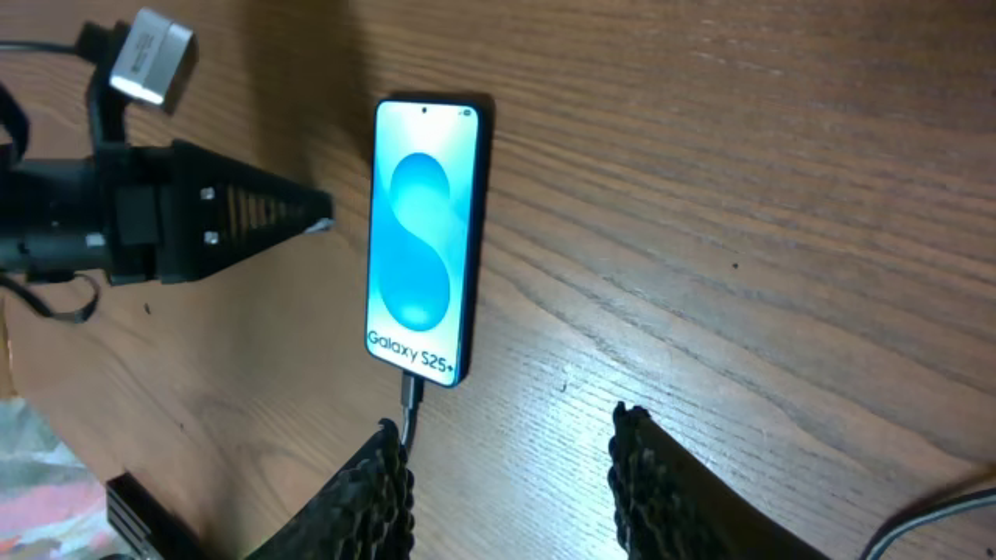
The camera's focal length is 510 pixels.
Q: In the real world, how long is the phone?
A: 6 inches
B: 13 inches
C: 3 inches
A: A
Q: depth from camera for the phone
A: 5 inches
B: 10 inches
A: B
